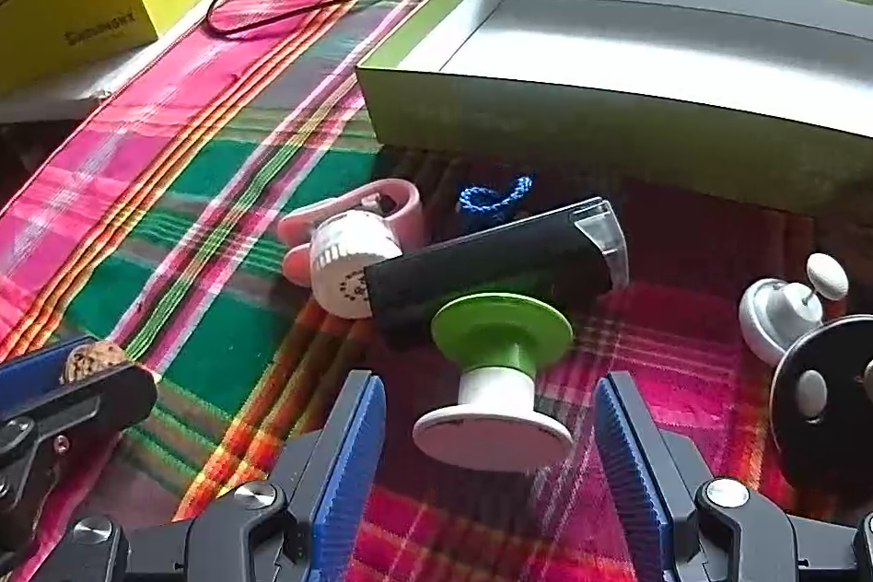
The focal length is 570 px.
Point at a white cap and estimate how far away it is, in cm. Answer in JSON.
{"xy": [347, 242], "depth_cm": 15.0}
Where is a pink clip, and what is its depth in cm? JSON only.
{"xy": [403, 221], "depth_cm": 16.8}
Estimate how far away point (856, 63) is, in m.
0.22
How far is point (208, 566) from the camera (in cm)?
6.0
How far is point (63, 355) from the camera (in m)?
0.15
